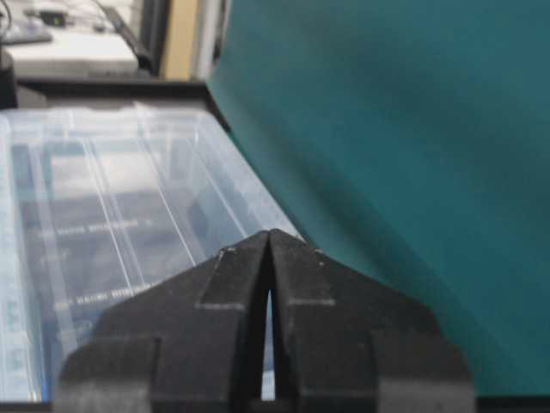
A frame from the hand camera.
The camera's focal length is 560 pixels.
> What is the distance between the lid at x=130, y=172 and the spot at pixel x=532, y=94, measured point to point? I need it in cm. Roughly is fine.
34
> the spot at pixel x=532, y=94 vs the lid at x=130, y=172, which is further away
lid at x=130, y=172
> What's the as-the-crow-flies distance from the spot at pixel x=515, y=171 to the green backdrop at x=412, y=155? I need it in cm. Roughly is fine.
12
> Looking at this photo, what's the depth of the spot at pixel x=515, y=171? I need it in cm. Roughly is fine.
42
> Under 60 cm from the camera, the spot at pixel x=453, y=50?
yes
> Figure out whether the spot at pixel x=265, y=47 or the green backdrop at x=412, y=155 is nearer the camera.
green backdrop at x=412, y=155
> i need the depth for the spot at pixel x=271, y=152
I need it in cm. Roughly is fine.
79
